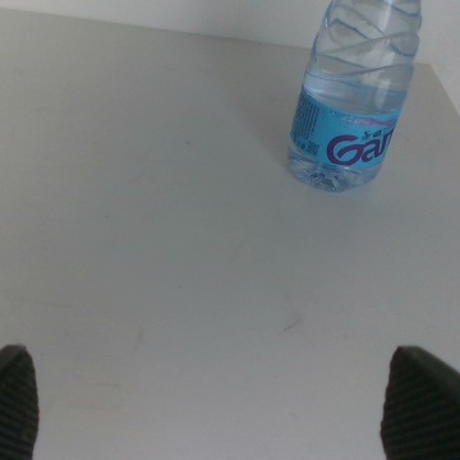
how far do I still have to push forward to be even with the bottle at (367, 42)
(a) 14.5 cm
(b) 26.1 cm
b
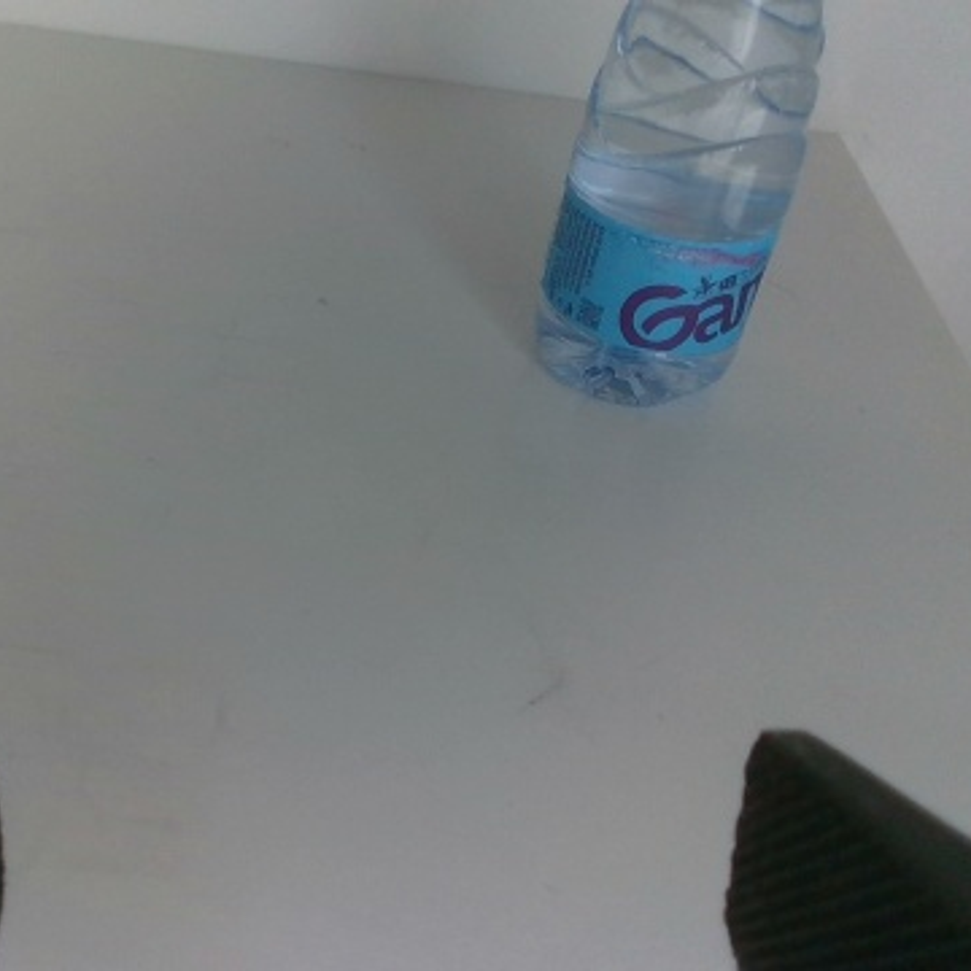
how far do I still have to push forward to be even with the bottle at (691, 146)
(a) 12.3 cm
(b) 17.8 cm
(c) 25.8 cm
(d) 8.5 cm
c
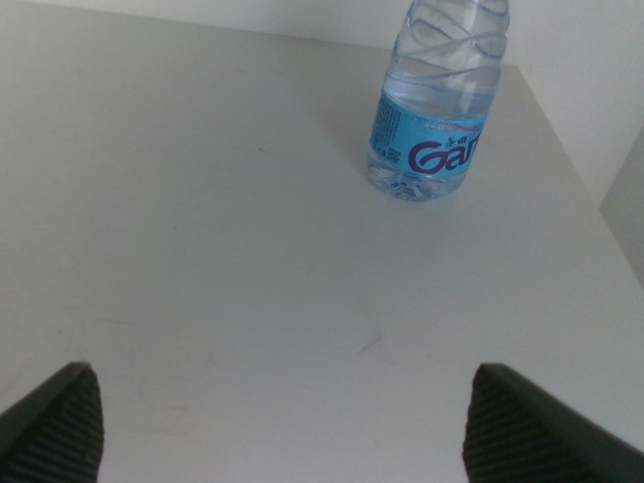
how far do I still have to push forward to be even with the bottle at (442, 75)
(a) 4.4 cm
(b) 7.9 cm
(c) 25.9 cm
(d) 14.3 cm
c
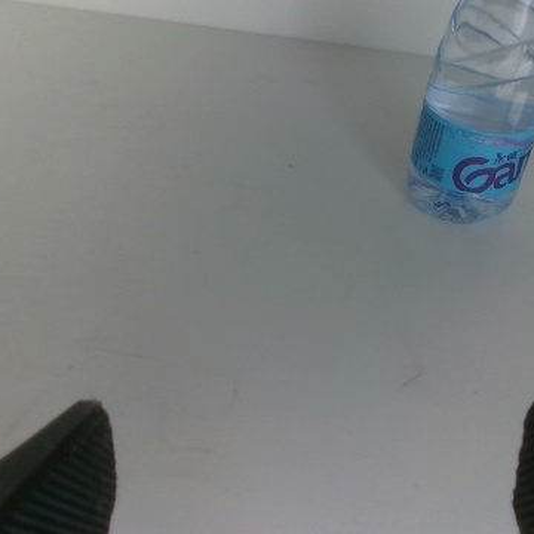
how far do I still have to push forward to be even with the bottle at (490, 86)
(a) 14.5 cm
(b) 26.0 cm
b
